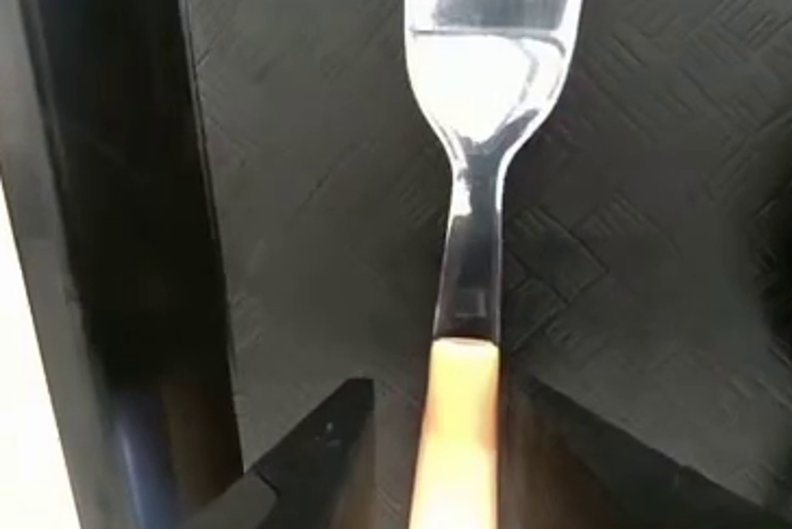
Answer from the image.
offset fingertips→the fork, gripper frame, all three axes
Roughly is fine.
0.01 m right / 0.06 m up / 0.00 m forward

